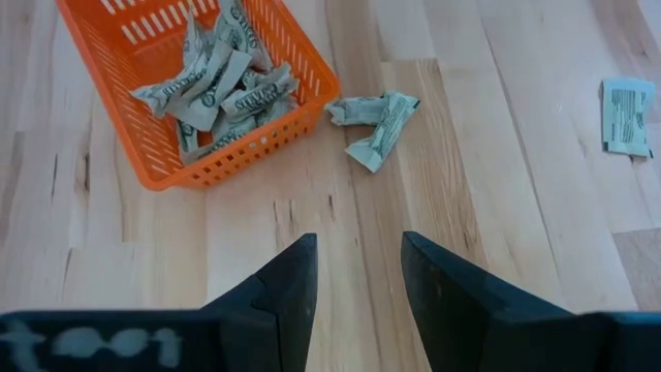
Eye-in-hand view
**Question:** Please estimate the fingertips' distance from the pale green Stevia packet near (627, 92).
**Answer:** 267 mm.

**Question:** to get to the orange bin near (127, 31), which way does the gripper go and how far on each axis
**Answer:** 156 mm to the left, 81 mm up, 160 mm forward.

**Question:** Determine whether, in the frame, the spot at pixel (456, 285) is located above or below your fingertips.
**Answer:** Below.

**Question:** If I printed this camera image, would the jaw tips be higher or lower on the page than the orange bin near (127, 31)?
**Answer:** Lower.

